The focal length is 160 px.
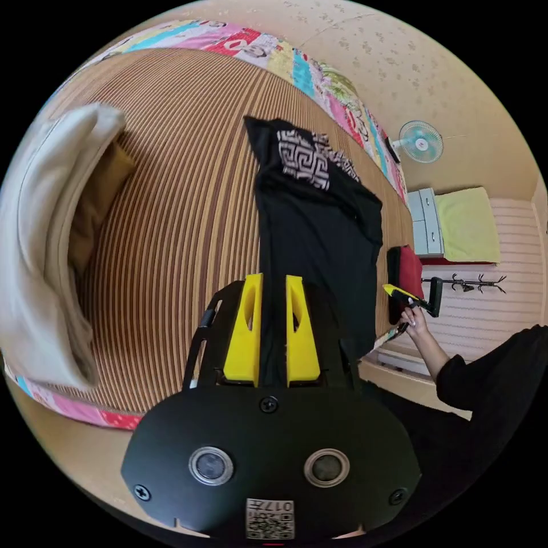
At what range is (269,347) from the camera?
240 millimetres

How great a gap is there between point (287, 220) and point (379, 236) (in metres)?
0.34

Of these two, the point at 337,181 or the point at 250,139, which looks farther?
the point at 337,181

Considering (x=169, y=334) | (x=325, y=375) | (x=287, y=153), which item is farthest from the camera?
(x=287, y=153)

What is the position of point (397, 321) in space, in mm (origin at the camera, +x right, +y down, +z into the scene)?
(560, 190, 611)

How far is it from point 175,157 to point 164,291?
18.2 cm

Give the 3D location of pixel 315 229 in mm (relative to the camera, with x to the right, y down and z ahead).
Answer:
(75, -96, 295)

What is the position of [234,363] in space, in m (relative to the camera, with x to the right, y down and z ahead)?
(-0.018, 0.037, 0.065)

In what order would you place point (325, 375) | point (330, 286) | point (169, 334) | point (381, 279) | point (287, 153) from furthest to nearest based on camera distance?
point (381, 279) → point (330, 286) → point (287, 153) → point (169, 334) → point (325, 375)

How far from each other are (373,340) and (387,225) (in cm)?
48.0

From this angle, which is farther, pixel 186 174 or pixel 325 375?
pixel 186 174

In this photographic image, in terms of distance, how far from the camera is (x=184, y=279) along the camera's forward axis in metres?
0.18

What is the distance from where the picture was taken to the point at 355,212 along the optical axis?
35.2 cm

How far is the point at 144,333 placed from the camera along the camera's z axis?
149mm

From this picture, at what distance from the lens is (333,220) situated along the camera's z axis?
328 millimetres

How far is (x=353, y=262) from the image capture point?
1.243ft

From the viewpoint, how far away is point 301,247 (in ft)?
0.91

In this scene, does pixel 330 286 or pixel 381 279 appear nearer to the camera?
pixel 330 286

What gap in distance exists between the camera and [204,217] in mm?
190

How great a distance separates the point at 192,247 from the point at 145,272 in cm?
6.6

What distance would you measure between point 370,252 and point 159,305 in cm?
51.1

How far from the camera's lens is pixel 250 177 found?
0.728ft

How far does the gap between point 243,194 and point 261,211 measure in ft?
0.12
